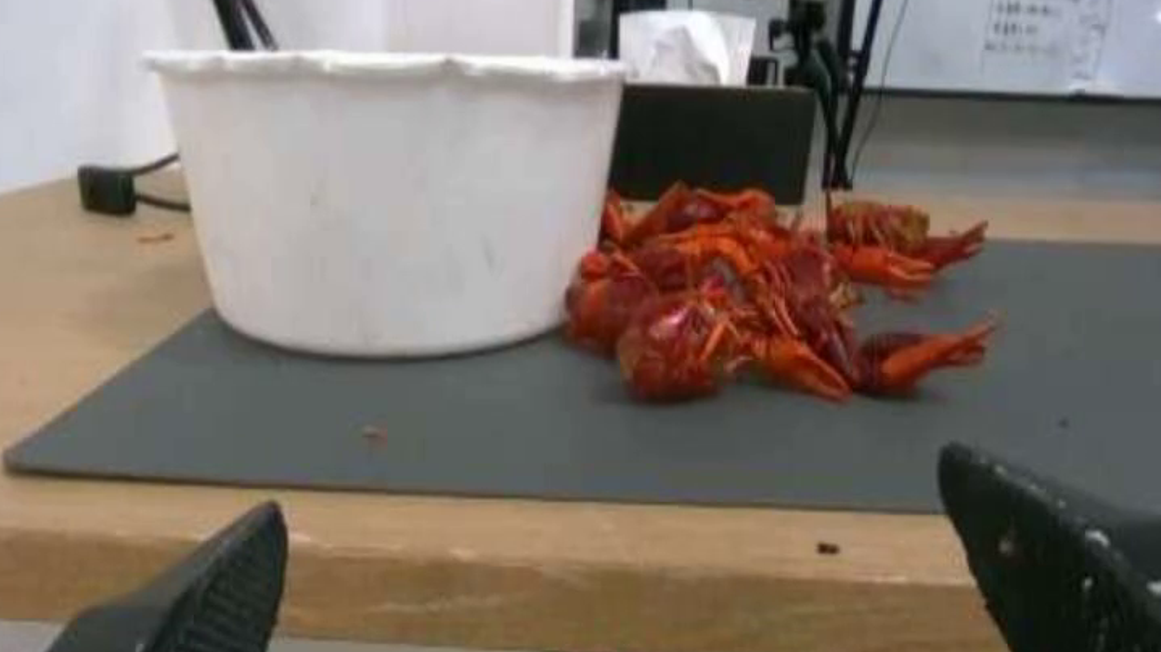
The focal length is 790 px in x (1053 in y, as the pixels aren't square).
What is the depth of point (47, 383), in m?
0.319
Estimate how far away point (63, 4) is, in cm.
82.3
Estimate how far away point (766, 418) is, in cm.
28.8
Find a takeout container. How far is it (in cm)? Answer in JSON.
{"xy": [399, 204], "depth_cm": 30.7}
